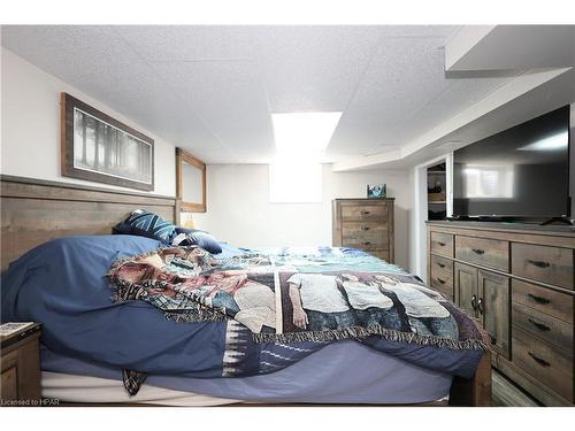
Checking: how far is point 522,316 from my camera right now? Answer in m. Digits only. 1.73
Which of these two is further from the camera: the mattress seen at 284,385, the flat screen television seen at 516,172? flat screen television
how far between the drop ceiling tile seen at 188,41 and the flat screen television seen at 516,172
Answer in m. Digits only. 2.05
